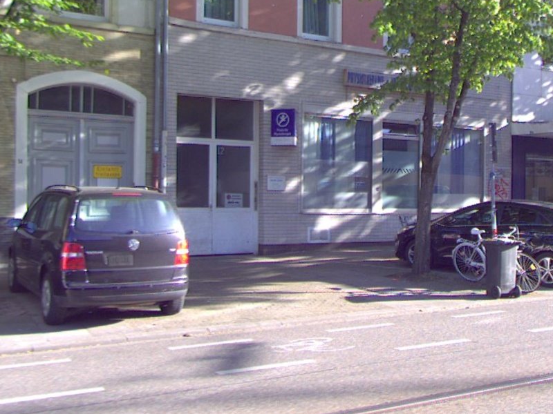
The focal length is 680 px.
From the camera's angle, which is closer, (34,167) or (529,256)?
(529,256)

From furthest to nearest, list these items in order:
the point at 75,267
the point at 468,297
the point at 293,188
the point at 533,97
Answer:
the point at 533,97 > the point at 293,188 > the point at 468,297 > the point at 75,267

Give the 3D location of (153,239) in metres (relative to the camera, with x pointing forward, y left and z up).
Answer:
(8.46, 1.49, -0.37)

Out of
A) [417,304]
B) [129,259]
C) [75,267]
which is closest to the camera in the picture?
[75,267]

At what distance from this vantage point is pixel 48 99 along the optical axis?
1744 centimetres

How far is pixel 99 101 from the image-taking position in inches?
575

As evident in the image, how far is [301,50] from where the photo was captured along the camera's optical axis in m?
16.6

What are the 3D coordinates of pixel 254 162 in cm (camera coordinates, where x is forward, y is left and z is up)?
(1632, 51, 102)

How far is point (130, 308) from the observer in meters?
9.39

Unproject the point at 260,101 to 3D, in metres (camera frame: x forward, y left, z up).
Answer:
(16.08, 0.36, 2.41)

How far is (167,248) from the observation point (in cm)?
849

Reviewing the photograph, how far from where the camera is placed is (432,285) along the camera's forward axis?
454 inches

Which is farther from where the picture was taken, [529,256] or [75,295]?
[529,256]

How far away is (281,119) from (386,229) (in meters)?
4.19

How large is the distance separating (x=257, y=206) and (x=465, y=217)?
16.7 ft

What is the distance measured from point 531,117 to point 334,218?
22.0ft

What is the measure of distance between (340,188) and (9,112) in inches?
312

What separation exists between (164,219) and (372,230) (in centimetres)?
924

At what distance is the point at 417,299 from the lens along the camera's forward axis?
1046 cm

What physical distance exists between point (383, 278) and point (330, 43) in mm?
7107

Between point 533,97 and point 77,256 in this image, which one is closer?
point 77,256

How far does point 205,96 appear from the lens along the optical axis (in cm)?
1686

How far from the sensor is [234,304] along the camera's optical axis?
986 cm
